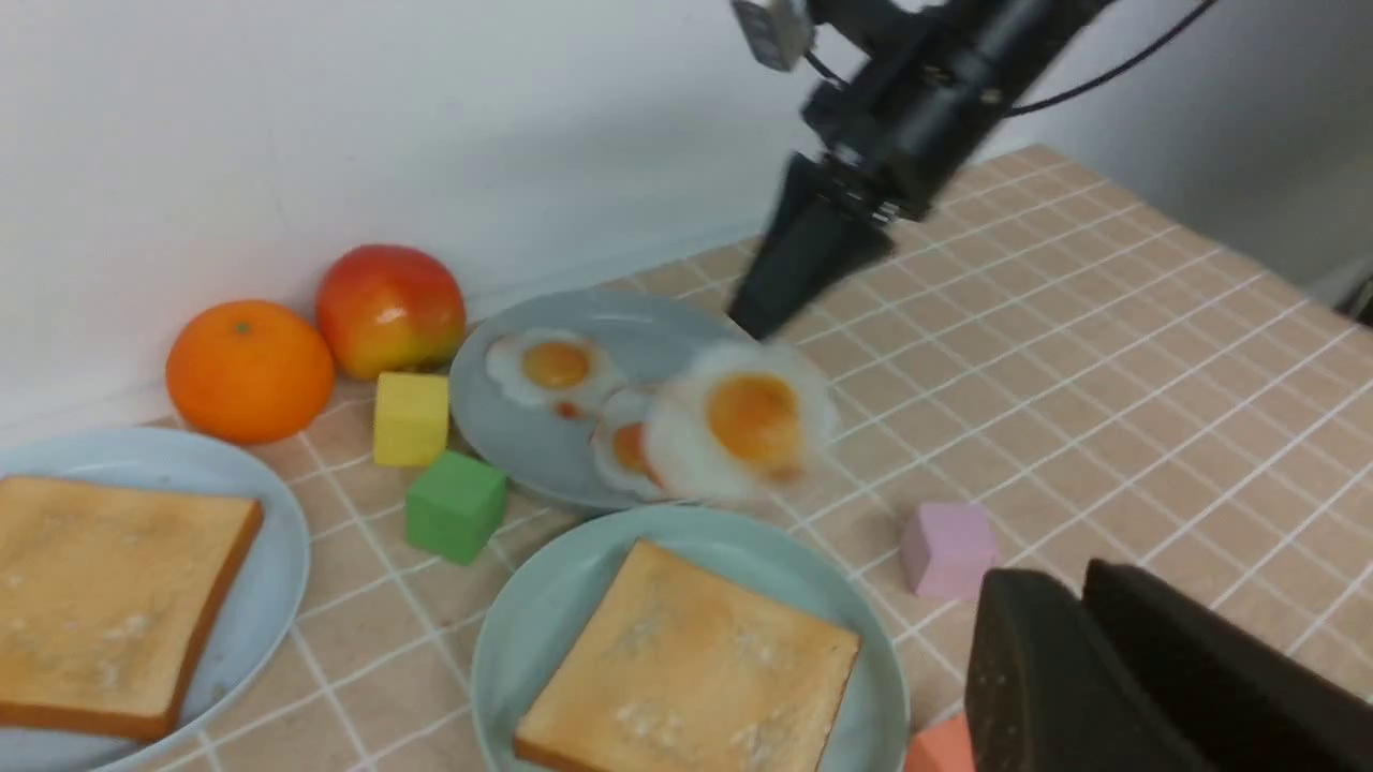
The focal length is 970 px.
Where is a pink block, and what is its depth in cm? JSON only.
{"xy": [946, 539], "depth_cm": 47.7}
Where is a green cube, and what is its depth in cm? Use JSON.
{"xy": [455, 500], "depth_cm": 45.4}
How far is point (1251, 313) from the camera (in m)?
0.73
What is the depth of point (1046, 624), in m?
0.10
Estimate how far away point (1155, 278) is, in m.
0.75
